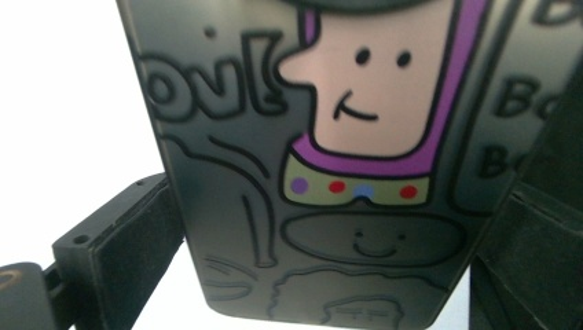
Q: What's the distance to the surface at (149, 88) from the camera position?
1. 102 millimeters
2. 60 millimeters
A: 2.
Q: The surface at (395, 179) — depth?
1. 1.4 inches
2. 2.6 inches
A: 2.
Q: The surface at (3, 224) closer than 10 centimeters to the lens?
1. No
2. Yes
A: 1.
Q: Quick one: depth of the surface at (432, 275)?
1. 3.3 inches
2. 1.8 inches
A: 1.
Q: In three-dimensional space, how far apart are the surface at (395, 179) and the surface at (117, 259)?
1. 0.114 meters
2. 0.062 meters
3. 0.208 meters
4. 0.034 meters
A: 2.
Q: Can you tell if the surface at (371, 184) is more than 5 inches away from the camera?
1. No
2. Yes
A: 1.
